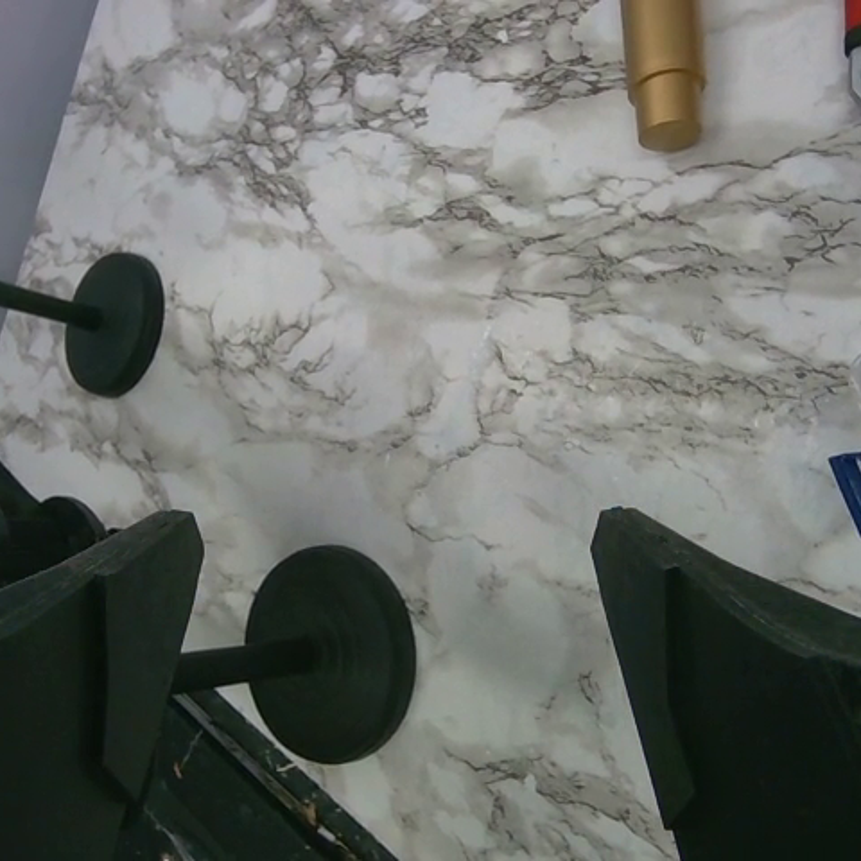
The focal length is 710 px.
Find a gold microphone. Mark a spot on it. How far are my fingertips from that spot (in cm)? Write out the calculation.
Where the fingertips would meet: pixel (395, 527), depth: about 14.9 cm
Gold microphone: pixel (660, 27), depth: about 27.9 cm
Forward = object depth - fingertip depth = 27.9 - 14.9 = 13.0 cm
Right of the fingertips: about 10.1 cm
Down from the fingertips: about -18.2 cm
Distance = sqrt(forward^2 + right^2 + down^2) = sqrt(13.0^2 + 10.1^2 + (-18.2)^2) = 24.5 cm
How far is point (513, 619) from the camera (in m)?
0.316
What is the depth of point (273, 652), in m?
0.339
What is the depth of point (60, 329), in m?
0.587
